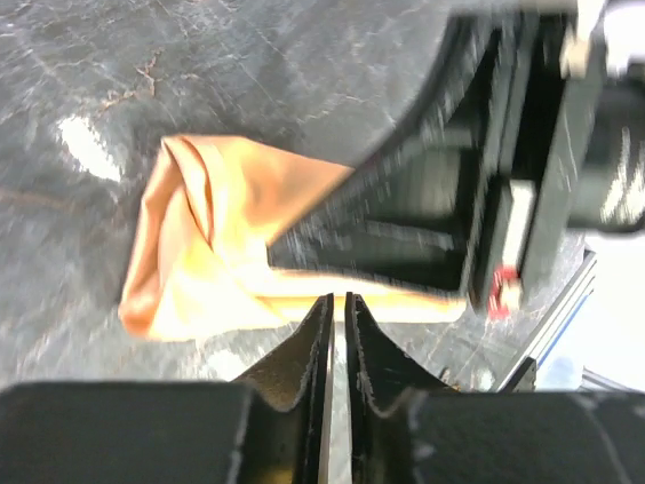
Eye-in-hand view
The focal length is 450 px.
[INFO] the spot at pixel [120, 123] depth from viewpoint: 0.167 meters
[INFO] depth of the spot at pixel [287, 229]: 0.181 meters
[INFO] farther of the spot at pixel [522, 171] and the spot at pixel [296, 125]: The spot at pixel [296, 125]
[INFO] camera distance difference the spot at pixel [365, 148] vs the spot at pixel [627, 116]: 0.112 meters
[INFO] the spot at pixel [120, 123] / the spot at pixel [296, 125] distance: 0.082 meters
